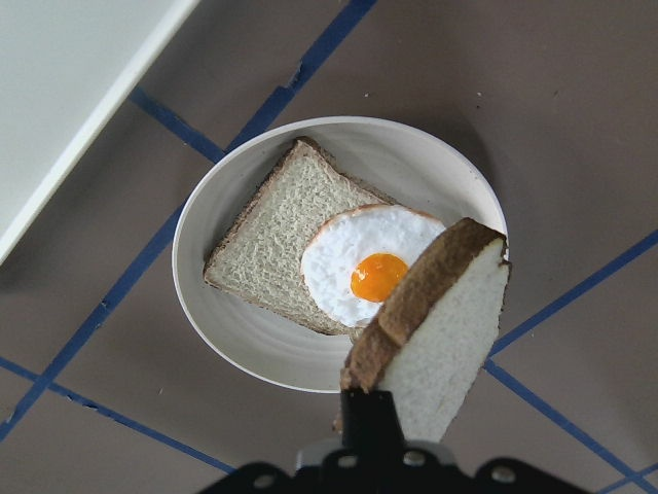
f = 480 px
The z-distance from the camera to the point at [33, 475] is 42.9 cm.
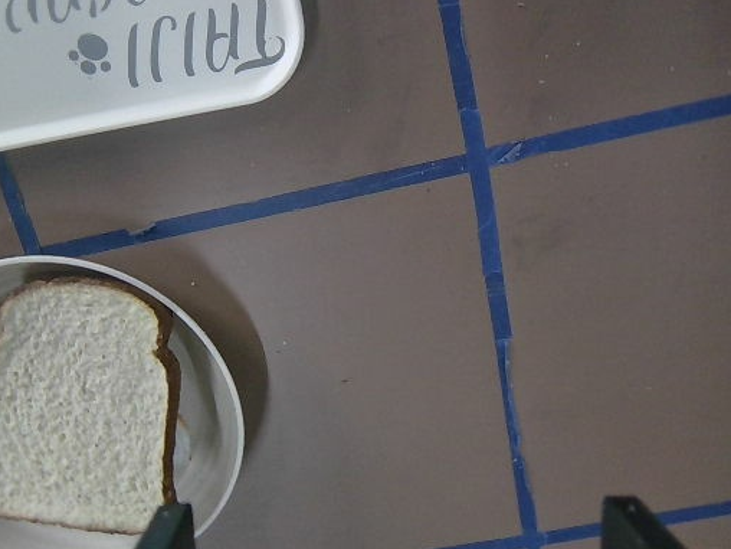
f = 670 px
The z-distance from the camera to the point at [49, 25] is 32.5 cm.
